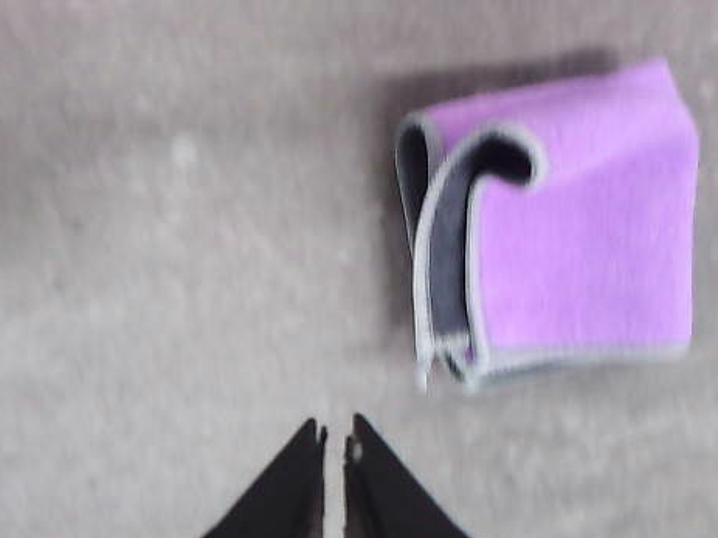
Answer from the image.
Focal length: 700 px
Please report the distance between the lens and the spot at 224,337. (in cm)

The depth is 24.9 centimeters.

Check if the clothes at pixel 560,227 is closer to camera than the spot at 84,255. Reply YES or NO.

NO.

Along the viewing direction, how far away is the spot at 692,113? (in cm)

34.3 centimeters, roughly.

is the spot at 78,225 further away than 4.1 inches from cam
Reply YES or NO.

YES.

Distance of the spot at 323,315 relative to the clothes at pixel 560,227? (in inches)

I'd say 4.1 inches.

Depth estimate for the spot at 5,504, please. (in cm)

It's 21.9 centimeters away.

